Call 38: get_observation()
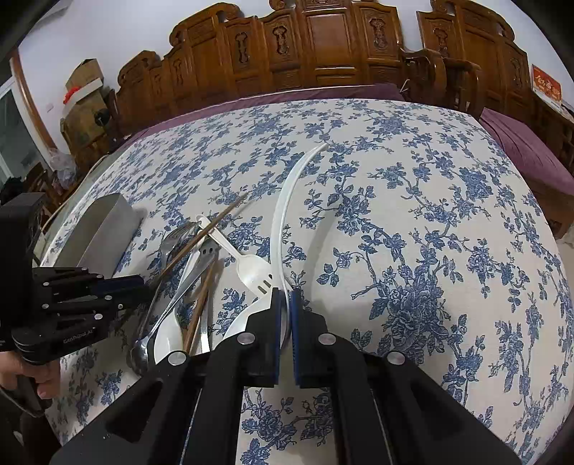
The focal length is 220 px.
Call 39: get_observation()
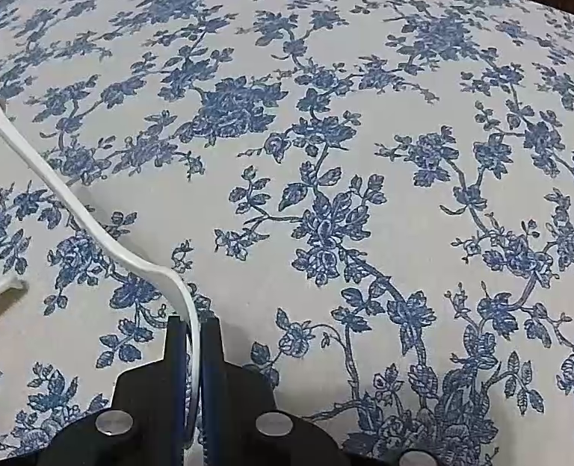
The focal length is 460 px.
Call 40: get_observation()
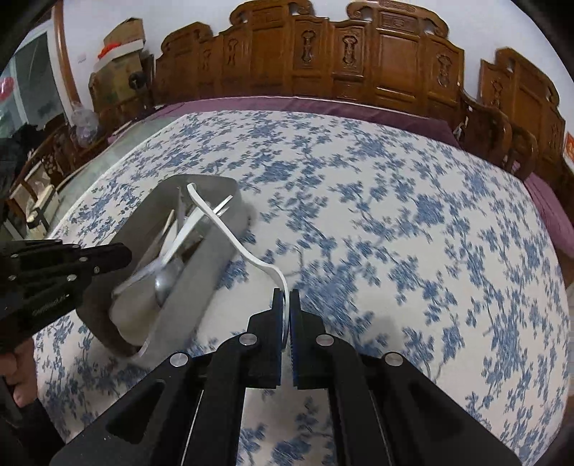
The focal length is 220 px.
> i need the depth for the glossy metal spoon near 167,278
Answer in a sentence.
The distance between the lens and the glossy metal spoon near 167,278 is 7.5 inches.
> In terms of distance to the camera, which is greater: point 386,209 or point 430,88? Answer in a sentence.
Of point 386,209 and point 430,88, the one farther from the camera is point 430,88.
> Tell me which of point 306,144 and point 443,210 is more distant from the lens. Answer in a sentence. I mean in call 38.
Comparing point 306,144 with point 443,210, the object at greater depth is point 306,144.
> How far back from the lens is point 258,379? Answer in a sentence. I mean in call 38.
Along the camera's viewing axis, point 258,379 is 2.6 inches out.
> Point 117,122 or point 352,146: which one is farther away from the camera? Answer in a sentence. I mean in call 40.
Between point 352,146 and point 117,122, the one that lies farther from the camera is point 117,122.
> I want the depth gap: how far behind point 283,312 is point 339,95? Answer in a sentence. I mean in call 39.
Along the depth axis, point 339,95 lies beyond point 283,312 by 3.6 inches.
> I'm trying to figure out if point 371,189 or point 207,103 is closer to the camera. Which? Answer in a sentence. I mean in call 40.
For point 371,189 versus point 207,103, closer to the camera is point 371,189.
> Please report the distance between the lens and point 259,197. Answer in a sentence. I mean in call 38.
The scene depth at point 259,197 is 9.7 inches.
